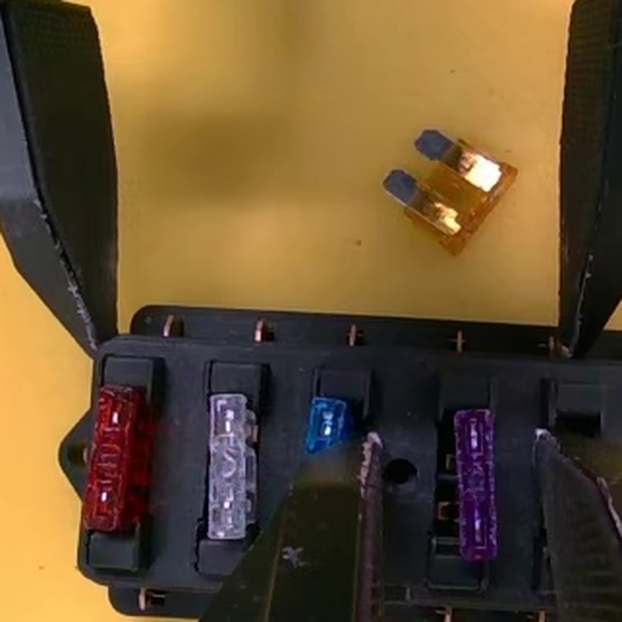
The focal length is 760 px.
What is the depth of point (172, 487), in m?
0.107
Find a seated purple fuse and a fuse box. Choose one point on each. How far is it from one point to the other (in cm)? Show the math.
Seated purple fuse: at (474, 510), depth ≈ 9.9 cm
Fuse box: at (396, 480), depth ≈ 10.8 cm
Offset in the image plane ≈ 1.1 cm
Depth offset = 10.8 - 9.9 = 0.9 cm
Straight-line distance = sqrt(offset in the image plane^2 + depth offset^2) = sqrt(1.1^2 + 0.9^2) = 1.4 cm
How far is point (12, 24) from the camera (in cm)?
9.2
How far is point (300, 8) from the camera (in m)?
0.140
